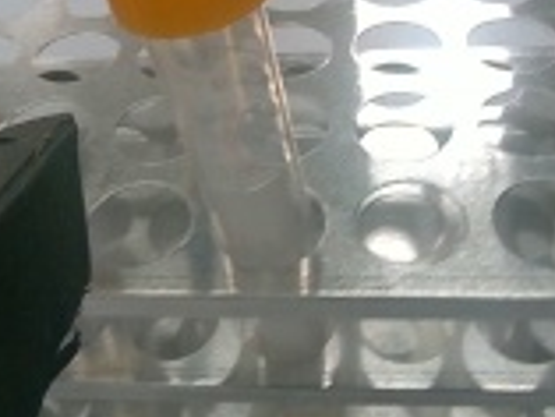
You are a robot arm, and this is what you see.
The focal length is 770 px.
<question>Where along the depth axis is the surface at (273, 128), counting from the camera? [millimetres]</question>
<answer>115</answer>
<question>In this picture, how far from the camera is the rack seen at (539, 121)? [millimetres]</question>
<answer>144</answer>
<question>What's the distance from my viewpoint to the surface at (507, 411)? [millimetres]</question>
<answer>152</answer>
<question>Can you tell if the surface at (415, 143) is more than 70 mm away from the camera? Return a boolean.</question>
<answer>true</answer>
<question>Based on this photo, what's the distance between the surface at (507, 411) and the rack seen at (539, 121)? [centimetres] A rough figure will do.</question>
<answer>6</answer>
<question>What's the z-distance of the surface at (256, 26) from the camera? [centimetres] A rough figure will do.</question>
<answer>10</answer>
